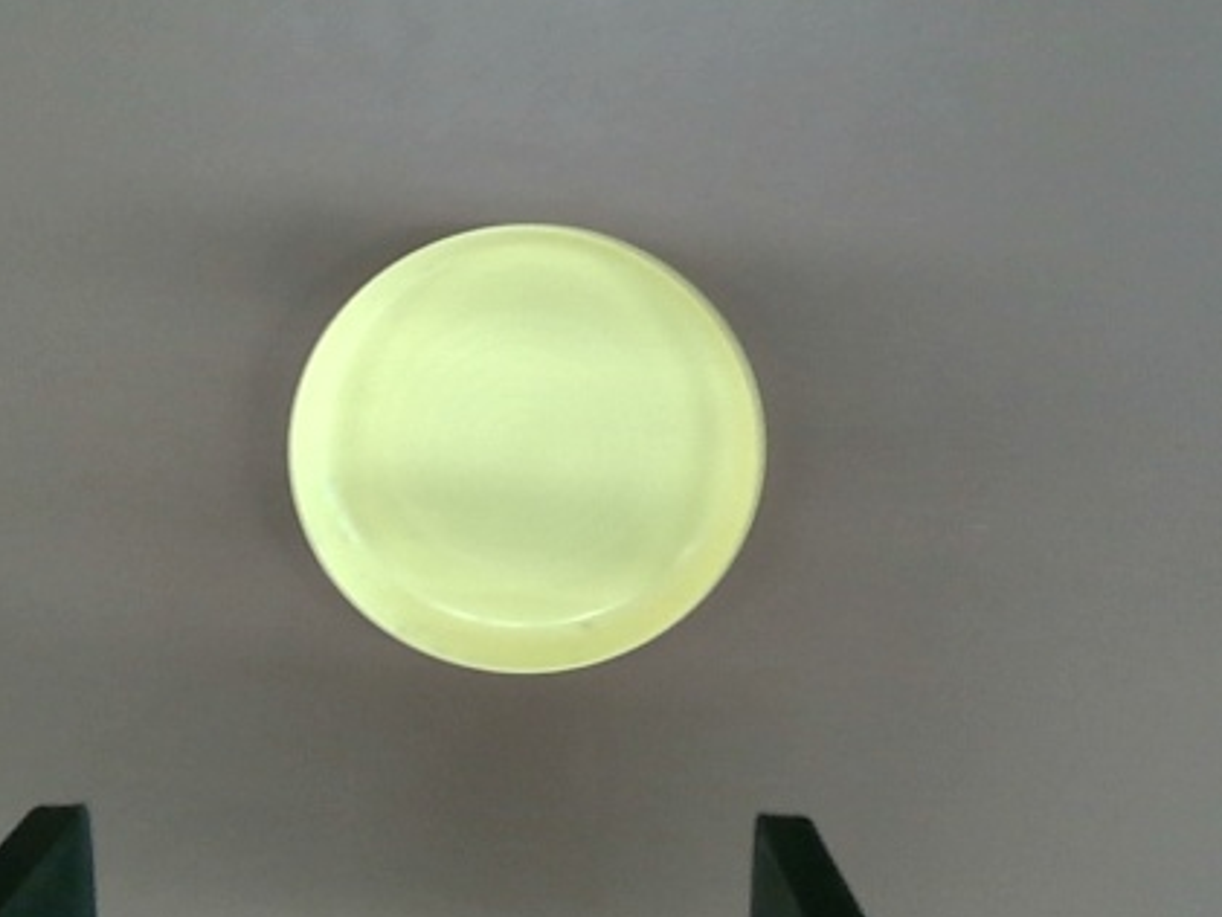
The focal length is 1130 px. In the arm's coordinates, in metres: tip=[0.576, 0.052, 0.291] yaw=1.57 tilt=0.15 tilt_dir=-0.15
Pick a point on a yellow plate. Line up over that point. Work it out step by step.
Yellow plate: at (529, 430)
Where the gripper would land: (487, 382)
Error right in the image ≈ 0.016 m
Error up in the image ≈ -0.020 m
Image right, in the arm's axes = (cos(yaw), sin(yaw)) = (cos(1.57), sin(1.57)) = (0.001, 1.000)
Image up, in the arm's axes = (-sin(yaw), cos(yaw)) = (-1.000, 0.001)
Move = error right · image right + error up · image up = 0.016 · (0.001, 1.000) + (-0.020) · (-1.000, 0.001) = (0.020, 0.016) m
Target = tip + move = (0.576, 0.052) + (0.020, 0.016) = (0.596, 0.068) m
Distance to move = √(0.020² + 0.016²) = 0.026 m
Lined up before the move (within 0.02 m)? 0.026 ≥ 0.02, so no
